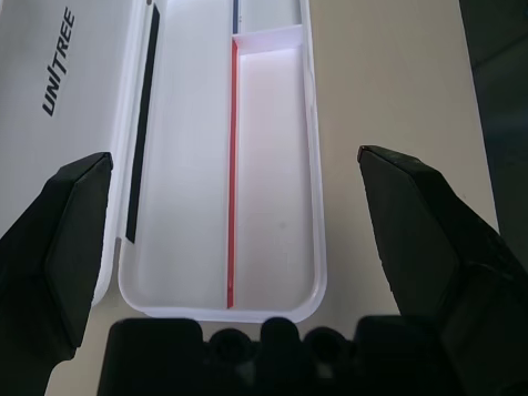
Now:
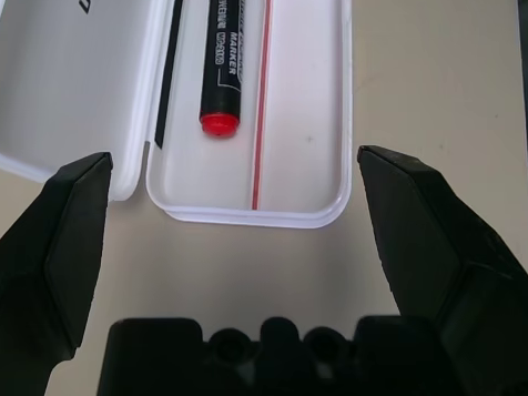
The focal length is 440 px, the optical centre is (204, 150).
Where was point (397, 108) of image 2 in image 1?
hidden
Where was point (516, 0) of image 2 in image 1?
[472, 79]
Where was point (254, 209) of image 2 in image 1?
[229, 307]
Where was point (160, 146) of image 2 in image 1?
[132, 241]
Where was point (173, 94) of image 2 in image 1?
[144, 185]
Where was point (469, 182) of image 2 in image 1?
hidden
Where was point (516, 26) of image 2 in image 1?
[474, 104]
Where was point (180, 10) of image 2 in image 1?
[148, 97]
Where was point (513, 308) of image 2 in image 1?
on the gripper
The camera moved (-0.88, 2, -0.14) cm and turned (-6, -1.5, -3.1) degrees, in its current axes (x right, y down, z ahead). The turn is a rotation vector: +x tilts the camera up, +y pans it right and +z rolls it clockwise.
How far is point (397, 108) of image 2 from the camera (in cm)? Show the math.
In image 1: hidden, so can't triangulate
Depth ≈ 18.6 cm
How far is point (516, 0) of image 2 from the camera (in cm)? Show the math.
In image 1: (472, 79)
Lens distortion: small
With the camera's turn undone = (472, 79) rotated by (6, 1.5, 3.1) degrees = (499, 45)
Parallax in y = 45 - 0 = 45 px
Pixels from centre = 45 - 150 = -105 px
Depth = (focal length * move down - pixels from centre * move ahead) / parallax = (440 * 2 - (-105) * (-0.14)) / 45 = (880 - 14.7) / 45 = 865.3 / 45 = 19.2 cm
